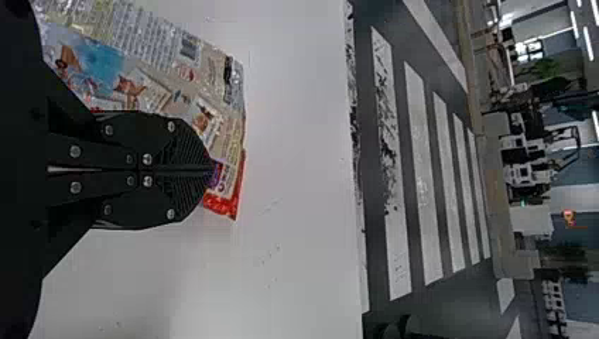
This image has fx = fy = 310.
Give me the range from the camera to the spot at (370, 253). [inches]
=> Approx. 83 inches.
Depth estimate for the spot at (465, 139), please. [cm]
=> Approx. 507 centimetres.
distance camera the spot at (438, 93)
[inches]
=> Approx. 163 inches.
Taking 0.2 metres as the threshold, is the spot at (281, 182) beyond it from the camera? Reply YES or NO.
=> YES.
